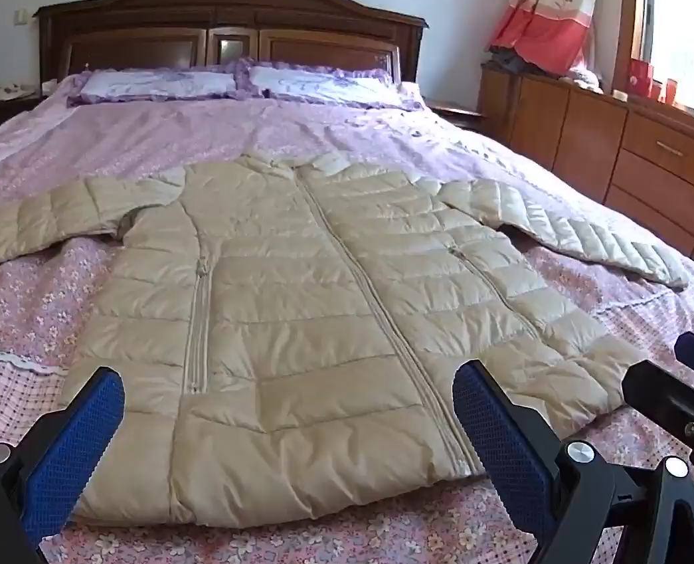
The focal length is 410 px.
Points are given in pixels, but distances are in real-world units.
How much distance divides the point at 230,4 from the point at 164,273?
1.909 meters

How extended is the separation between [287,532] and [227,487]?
0.134ft

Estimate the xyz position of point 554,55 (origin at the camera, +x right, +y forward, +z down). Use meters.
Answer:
(1.170, 1.724, -1.169)

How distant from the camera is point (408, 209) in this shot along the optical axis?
19.71 inches

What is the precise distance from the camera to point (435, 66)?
2.135m

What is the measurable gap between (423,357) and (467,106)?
248.8 cm

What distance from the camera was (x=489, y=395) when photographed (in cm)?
9.6

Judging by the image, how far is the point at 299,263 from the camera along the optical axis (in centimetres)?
34.3

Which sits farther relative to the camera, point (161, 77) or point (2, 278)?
point (161, 77)

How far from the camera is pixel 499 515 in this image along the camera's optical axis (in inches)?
7.41

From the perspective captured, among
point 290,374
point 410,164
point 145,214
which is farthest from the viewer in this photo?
point 410,164

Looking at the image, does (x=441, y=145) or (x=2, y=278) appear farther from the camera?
(x=441, y=145)

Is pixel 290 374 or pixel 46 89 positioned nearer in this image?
pixel 290 374

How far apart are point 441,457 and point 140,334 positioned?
0.202 meters

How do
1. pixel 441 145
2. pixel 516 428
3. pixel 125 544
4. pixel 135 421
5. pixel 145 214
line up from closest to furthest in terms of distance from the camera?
pixel 516 428 → pixel 125 544 → pixel 135 421 → pixel 145 214 → pixel 441 145

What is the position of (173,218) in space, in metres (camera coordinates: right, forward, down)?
(-0.182, 0.396, -0.066)

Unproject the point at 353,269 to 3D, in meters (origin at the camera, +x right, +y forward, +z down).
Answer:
(0.006, 0.349, -0.011)

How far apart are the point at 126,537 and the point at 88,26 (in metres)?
2.176

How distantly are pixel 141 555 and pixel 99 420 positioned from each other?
112 millimetres

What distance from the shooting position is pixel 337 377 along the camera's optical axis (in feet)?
0.760

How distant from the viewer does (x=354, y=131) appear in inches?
40.38

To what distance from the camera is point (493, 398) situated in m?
0.094

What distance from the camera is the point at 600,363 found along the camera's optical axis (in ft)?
0.866
